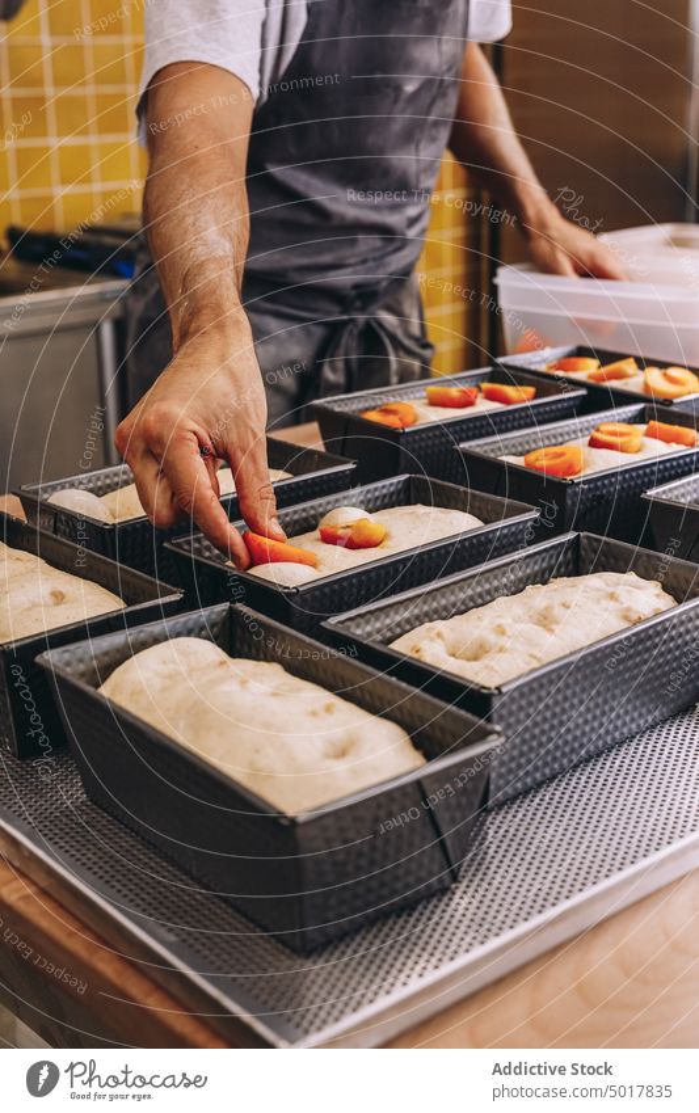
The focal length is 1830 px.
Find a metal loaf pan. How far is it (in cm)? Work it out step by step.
Location: (245, 829)
Opposite edges: (57, 699), (466, 856)
Size in pixels = √((466 − 57)² + (856 − 699)²) = 438 px
Actual size ≈ 26.1 cm
Depth = focal length × actual size / size in pixels = 1830 × 26.1 / 438 = 109.0 cm
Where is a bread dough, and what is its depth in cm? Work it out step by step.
Location: (260, 724)
Opposite edges: (116, 671), (415, 768)
Size in pixels = √((415 − 116)² + (768 − 671)²) = 314 px
Actual size ≈ 19.4 cm
Depth = focal length × actual size / size in pixels = 1830 × 19.4 / 314 = 113.1 cm
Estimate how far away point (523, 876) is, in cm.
112.1
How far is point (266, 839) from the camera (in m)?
1.05
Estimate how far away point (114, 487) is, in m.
1.56
